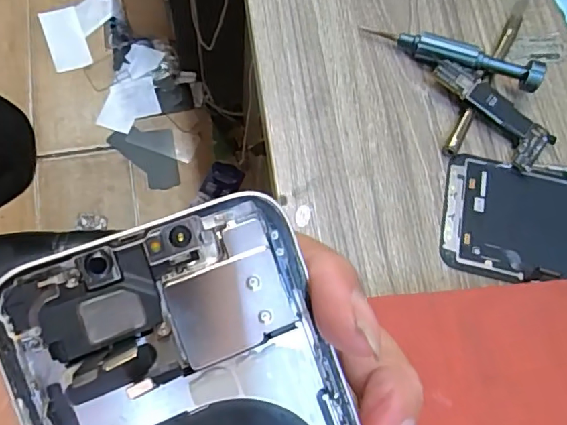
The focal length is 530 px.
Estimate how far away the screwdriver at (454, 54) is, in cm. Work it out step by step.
Edge pixels: (360, 28), (544, 77)
Physical size parallel to the image plane ≈ 11.2 cm
Size in pixels = √((544 - 360)² + (77 - 28)²) = 190 px
Distance from the camera = focal length × physical size / size in pixels = 530 × 11.2 / 190 = 31.2 cm
